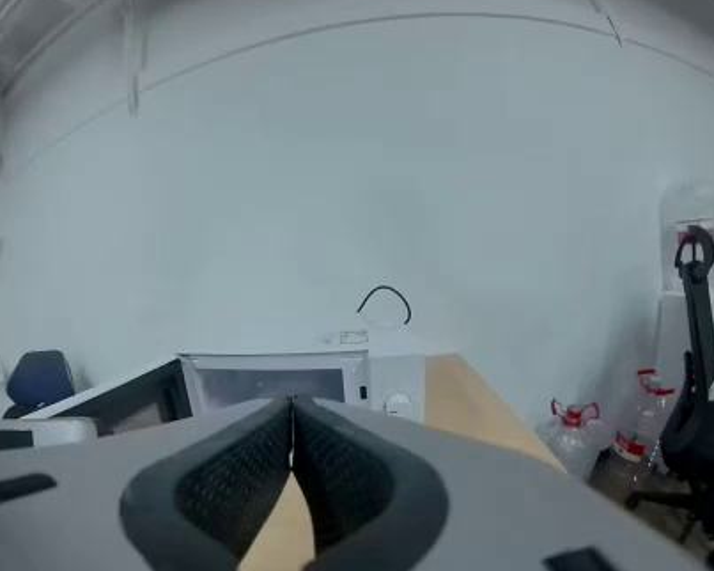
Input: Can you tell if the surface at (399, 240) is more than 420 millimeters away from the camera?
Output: yes
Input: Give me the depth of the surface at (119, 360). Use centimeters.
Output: Depth: 94.3 centimeters.
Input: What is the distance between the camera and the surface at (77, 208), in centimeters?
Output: I'd say 85.7 centimeters.
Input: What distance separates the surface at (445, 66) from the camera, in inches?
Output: About 33.1 inches.
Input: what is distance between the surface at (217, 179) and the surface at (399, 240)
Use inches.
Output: Around 28.1 inches, point to point.
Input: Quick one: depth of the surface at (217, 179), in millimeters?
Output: It's 869 millimeters away.
